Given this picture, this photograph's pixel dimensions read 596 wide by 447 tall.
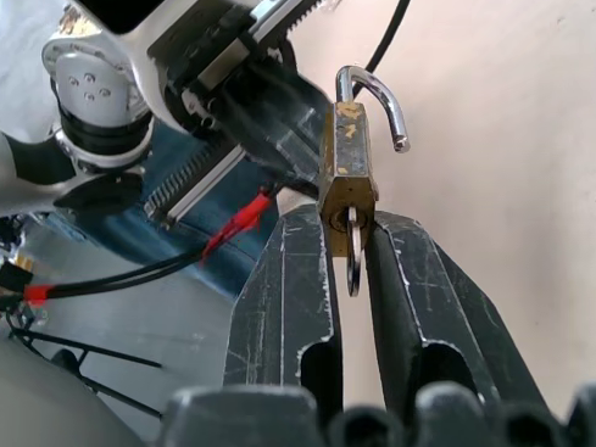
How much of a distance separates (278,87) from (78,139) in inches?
8.02

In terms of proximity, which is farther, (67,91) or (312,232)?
(67,91)

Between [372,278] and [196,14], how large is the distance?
120mm

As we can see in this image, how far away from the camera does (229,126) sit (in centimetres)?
16.1

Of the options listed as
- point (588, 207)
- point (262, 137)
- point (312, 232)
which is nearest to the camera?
point (312, 232)

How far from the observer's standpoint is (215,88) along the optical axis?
162mm

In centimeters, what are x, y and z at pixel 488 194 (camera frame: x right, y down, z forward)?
(9.6, -1.5, 23.8)

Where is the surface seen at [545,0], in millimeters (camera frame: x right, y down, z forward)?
(150, -135, 278)

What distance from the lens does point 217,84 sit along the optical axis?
0.530 ft

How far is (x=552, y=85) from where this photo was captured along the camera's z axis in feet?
0.795

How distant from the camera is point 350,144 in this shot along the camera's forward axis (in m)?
0.090

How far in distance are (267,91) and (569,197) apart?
14.3 centimetres

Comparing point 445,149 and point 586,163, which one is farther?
point 445,149

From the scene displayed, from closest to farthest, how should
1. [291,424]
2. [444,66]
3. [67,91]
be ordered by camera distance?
[291,424] < [67,91] < [444,66]

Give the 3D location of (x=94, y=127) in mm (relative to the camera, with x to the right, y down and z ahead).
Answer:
(-126, -60, 296)

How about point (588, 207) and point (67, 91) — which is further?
point (67, 91)

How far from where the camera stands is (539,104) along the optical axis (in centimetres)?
24.2

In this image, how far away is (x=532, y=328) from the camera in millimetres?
192

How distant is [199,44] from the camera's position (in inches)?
6.17

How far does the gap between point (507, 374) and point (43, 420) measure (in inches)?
9.36

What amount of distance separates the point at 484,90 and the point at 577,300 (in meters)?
0.142

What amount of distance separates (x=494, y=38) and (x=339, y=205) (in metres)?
0.263

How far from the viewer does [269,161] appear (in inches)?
5.70
